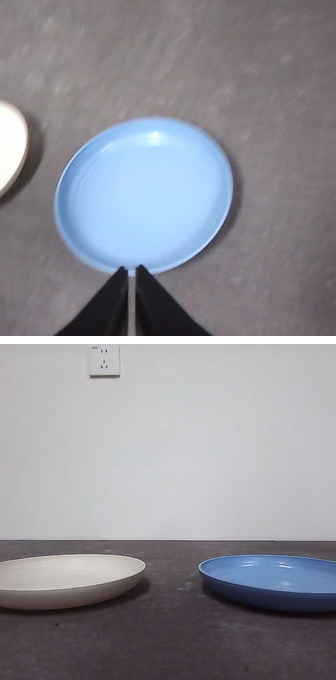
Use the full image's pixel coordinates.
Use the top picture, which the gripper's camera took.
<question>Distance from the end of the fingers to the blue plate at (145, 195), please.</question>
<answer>0.295 m</answer>
